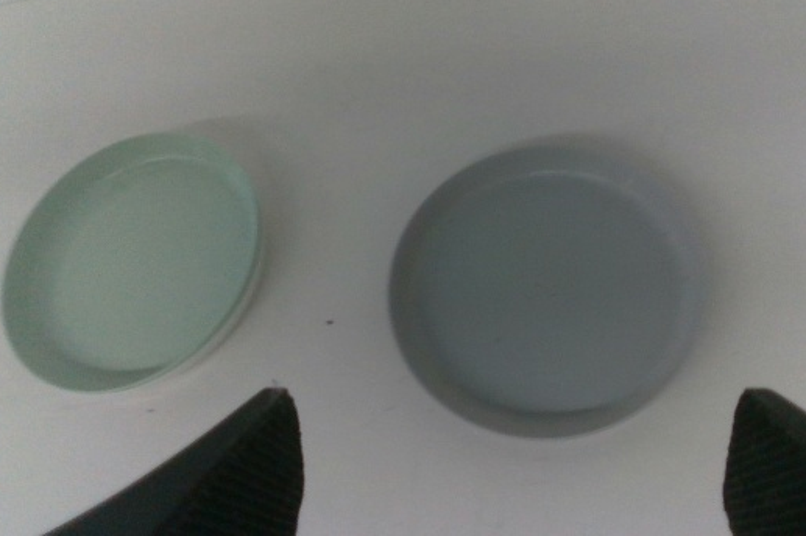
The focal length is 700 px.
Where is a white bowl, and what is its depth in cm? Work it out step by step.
Position in the image: (237, 303)
Opposite edges: (2, 313), (260, 210)
Size in pixels = sqrt((260 - 2)^2 + (313 - 210)^2) = 278 px
Real size ≈ 17.9 cm
Depth = focal length * real size / size in pixels = 700 * 17.9 / 278 = 45.1 cm
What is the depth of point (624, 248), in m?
0.43
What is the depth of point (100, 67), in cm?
57.6
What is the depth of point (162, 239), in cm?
49.3
